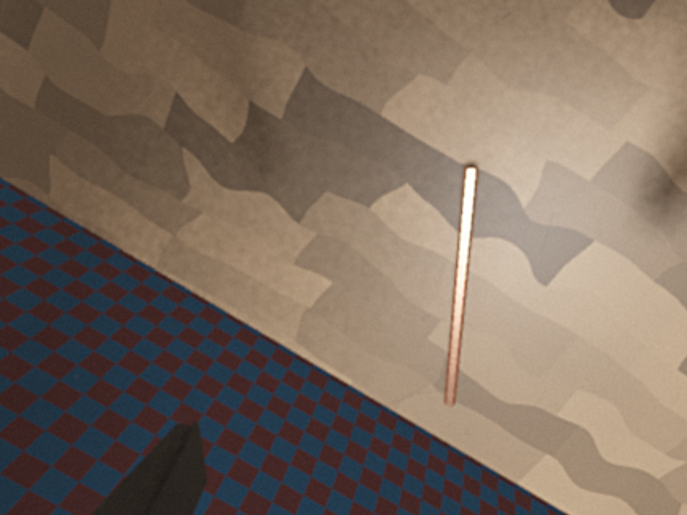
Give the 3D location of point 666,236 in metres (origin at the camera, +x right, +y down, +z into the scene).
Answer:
(0.087, -0.006, 0.153)

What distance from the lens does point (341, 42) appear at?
6.08 inches

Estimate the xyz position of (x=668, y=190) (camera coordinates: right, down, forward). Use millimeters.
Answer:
(85, -18, 148)

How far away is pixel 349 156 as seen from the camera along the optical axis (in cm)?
16.6

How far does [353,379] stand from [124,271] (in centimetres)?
54.6

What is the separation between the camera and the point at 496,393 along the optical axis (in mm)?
185

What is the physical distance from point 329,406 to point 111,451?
0.238m

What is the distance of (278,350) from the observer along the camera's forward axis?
2.292 ft

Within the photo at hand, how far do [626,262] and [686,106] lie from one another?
43 mm

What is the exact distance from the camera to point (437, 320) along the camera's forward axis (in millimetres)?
180

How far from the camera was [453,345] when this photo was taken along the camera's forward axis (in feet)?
0.585

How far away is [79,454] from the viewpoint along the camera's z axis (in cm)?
48.9

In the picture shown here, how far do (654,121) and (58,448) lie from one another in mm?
492

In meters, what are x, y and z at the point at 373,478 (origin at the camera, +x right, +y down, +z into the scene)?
(0.032, 0.229, 0.609)

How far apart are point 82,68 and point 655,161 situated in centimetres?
16.0

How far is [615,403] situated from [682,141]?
8.2 centimetres

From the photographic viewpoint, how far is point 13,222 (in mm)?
664

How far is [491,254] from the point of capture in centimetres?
16.7
